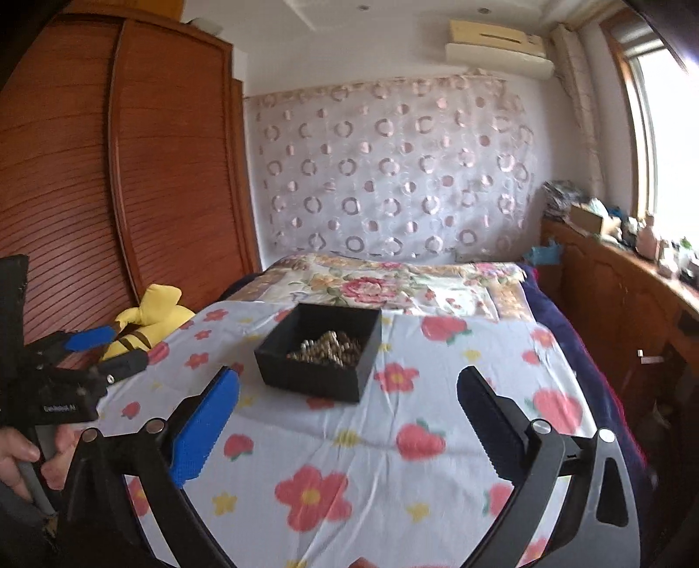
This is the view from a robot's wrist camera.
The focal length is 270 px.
Checking: how far is the spot at pixel (323, 100) from my camera right now?
About 173.6 centimeters

Which is nearer to the camera, would you say: the spot at pixel (248, 511) or the spot at pixel (379, 361)?
The spot at pixel (248, 511)

depth from camera for the spot at pixel (252, 298)
About 109.5 centimeters

I want the one farther from the camera, the spot at pixel (497, 85) or the spot at pixel (201, 325).
The spot at pixel (497, 85)

what is distance of the spot at pixel (233, 438) to the camera
About 24.2 centimeters

I need the actual distance from the spot at pixel (252, 298) to the spot at pixel (248, 511), not the on-screen one.
About 99.9 centimeters

